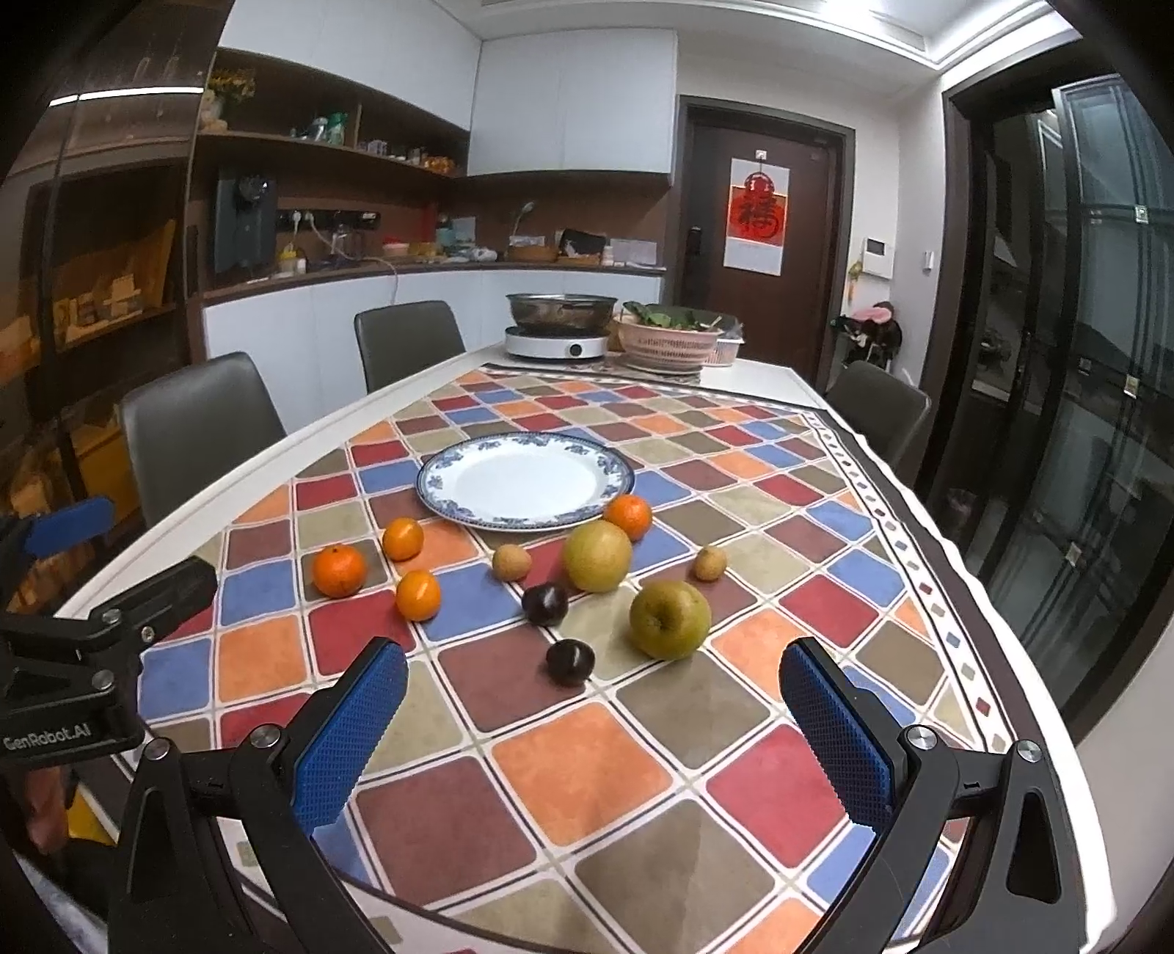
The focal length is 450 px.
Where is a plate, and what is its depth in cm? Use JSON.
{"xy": [499, 481], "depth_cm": 45.2}
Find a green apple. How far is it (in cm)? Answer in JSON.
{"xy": [670, 617], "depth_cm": 24.9}
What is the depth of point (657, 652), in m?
0.252
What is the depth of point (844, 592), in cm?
33.0
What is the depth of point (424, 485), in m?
0.418
